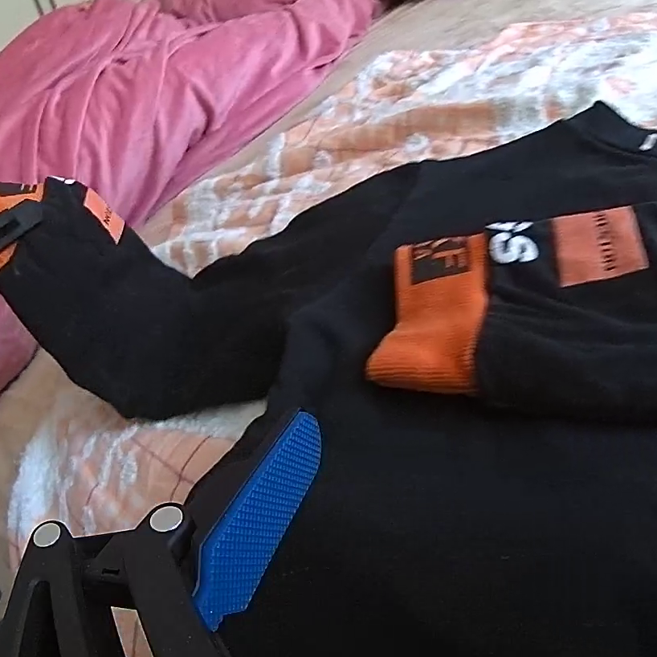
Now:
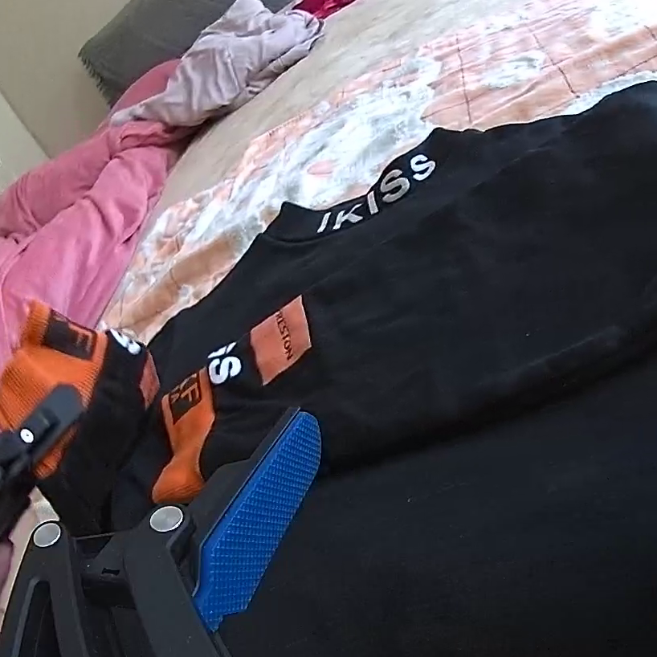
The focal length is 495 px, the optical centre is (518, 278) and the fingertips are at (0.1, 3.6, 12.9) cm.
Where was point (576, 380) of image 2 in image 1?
out of view
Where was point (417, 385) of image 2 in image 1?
out of view
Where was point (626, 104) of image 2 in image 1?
out of view
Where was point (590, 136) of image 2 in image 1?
out of view
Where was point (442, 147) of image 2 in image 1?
out of view
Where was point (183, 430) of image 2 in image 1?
[429, 299]
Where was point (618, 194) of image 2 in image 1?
out of view
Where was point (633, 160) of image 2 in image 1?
out of view
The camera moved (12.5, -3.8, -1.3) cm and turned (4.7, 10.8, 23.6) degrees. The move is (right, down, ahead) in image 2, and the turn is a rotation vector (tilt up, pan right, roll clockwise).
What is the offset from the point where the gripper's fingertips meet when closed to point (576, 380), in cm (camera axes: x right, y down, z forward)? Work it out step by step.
Match in image 1: out of view, so can't triangulate
Depth by eye ≈ 17.7 cm
Right of the camera = (x - centre x) × depth / focal length = (576 - 518) × 17.7 / 495 = 2.1 cm
Down from the camera = (y - centre y) × depth / focal length = (380 - 278) × 17.7 / 495 = 3.6 cm
From the fingertips = (right, down, depth) - fingertips = (2.1, 3.6, 17.7) - (0.1, 3.6, 12.9) = (2.0, 0.0, 4.8) cm
Between the fingers? no
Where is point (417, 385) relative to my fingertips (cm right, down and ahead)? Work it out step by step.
Match in image 1: out of view, so can't triangulate
Depth by eye ≈ 19.7 cm
Right of the camera ≈ -4.1 cm
Down from the camera ≈ 4.4 cm
From the fingertips = (right, down, depth) - fingertips = (-4.1, 4.4, 19.7) - (0.1, 3.6, 12.9) = (-4.2, 0.8, 6.8) cm
Between the fingers? no
